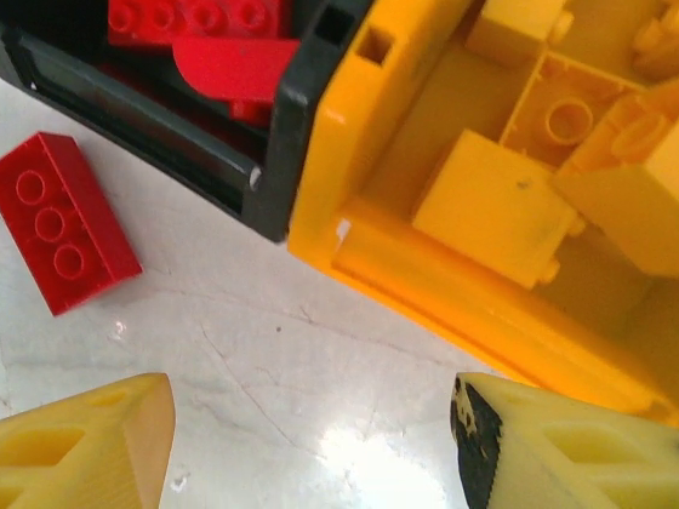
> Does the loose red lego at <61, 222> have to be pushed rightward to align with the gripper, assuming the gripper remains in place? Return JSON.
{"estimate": true}
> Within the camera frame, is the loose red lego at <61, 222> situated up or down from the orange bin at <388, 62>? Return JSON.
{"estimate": "down"}
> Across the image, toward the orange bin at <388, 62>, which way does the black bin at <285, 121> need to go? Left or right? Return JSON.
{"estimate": "right"}
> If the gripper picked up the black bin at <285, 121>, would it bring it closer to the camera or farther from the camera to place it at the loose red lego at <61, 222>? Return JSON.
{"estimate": "farther"}
